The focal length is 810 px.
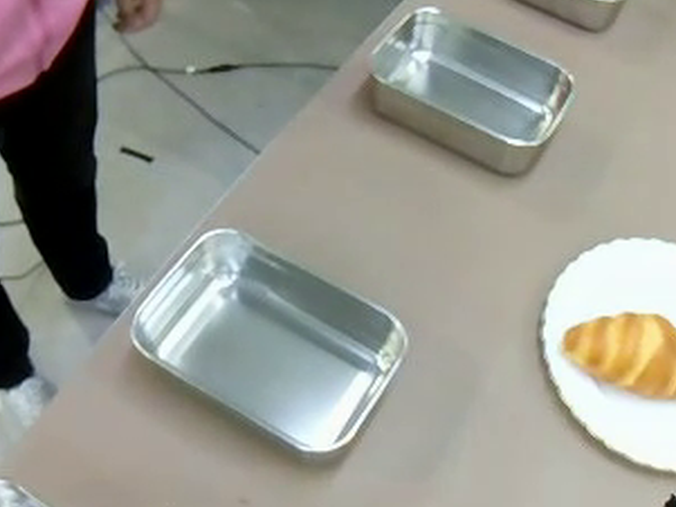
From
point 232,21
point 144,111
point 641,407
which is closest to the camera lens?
point 641,407

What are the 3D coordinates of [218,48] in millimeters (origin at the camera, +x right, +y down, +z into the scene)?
(-313, -542, 2087)

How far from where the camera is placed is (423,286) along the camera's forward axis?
685 mm

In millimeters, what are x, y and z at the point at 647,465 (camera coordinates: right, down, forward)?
(246, 166, 599)

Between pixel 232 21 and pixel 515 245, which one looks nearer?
pixel 515 245

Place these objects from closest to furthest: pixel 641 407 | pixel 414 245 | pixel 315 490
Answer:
pixel 315 490, pixel 641 407, pixel 414 245

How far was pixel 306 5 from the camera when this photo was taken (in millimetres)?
2198

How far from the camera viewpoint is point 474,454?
600mm

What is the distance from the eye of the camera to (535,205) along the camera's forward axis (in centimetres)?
74.3

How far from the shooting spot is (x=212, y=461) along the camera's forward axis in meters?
0.584

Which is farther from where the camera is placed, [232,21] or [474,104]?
[232,21]

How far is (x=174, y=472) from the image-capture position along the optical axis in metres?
0.576

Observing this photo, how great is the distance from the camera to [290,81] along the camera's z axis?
80.17 inches

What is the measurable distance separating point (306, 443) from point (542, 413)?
189 millimetres

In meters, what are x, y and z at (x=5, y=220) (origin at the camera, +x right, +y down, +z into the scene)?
(-0.759, -0.083, 1.761)

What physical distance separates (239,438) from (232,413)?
0.107ft

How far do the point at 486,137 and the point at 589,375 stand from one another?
237mm

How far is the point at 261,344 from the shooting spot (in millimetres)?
638

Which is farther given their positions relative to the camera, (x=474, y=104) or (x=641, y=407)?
(x=474, y=104)

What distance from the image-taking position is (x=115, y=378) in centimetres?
61.5

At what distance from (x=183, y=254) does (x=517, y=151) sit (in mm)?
311

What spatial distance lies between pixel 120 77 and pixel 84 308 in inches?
26.73

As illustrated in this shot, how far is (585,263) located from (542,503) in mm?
220
